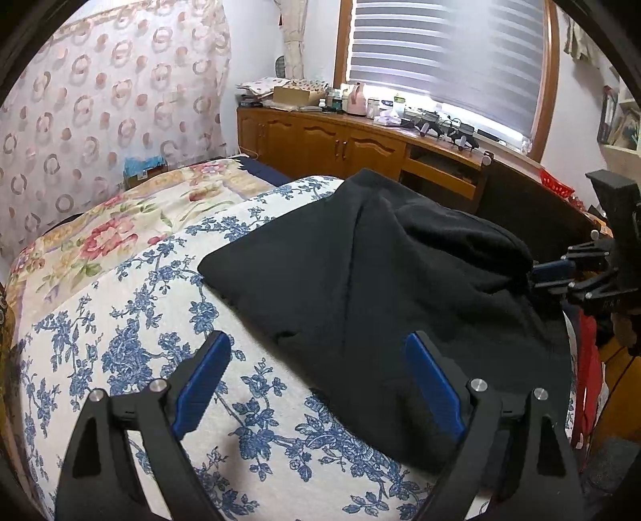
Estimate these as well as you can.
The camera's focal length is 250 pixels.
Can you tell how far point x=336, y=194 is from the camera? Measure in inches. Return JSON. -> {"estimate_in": 12}
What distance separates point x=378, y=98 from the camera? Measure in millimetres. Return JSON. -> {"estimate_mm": 1304}
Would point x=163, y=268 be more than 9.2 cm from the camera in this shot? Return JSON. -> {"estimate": true}
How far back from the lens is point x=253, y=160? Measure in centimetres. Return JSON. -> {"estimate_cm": 129}
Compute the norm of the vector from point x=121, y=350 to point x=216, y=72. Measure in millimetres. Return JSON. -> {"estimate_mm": 2120}
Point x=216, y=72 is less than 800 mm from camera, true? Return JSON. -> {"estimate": false}
